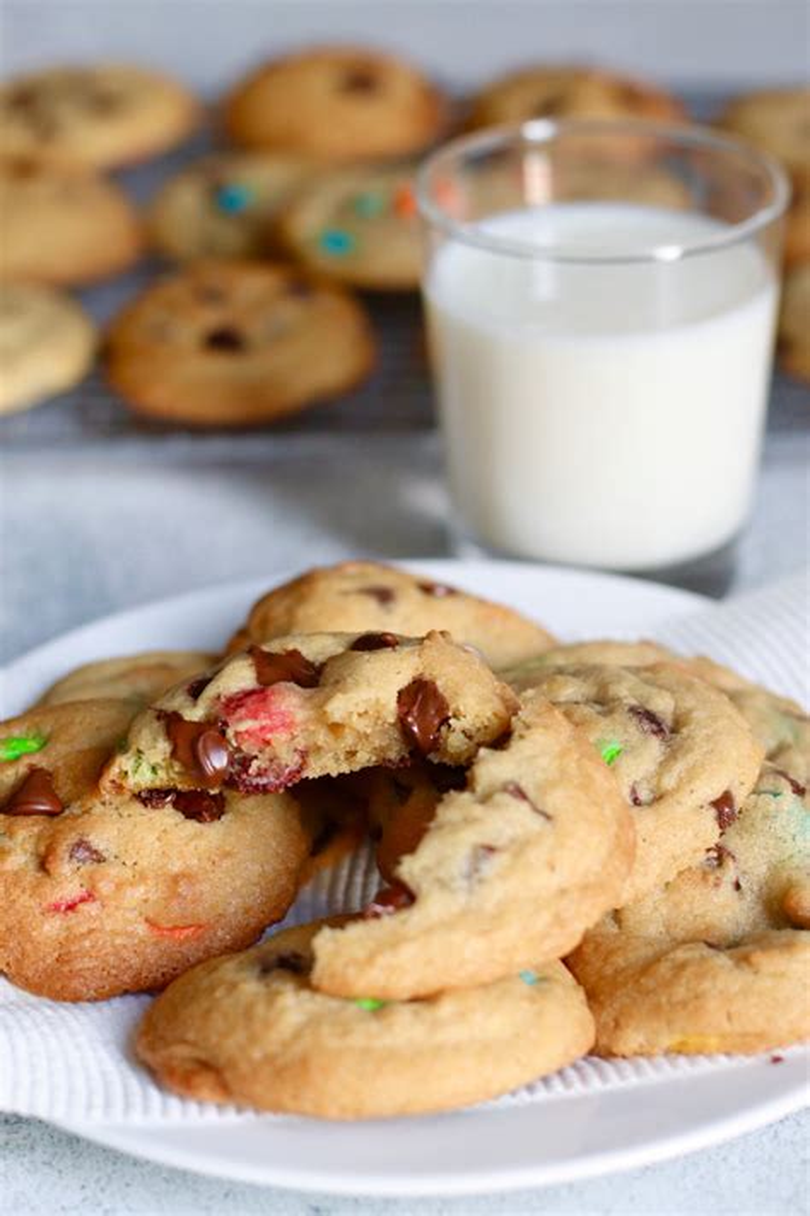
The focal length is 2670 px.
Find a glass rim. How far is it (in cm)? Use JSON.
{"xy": [600, 125], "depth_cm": 61.1}
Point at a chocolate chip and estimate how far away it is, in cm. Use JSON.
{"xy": [422, 714], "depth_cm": 43.5}
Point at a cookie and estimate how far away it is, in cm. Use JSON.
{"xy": [354, 1040], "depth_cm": 40.4}
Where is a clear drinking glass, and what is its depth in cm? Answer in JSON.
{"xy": [602, 339], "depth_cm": 55.0}
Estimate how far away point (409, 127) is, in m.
0.789
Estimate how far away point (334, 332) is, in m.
0.674
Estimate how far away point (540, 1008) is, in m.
0.413
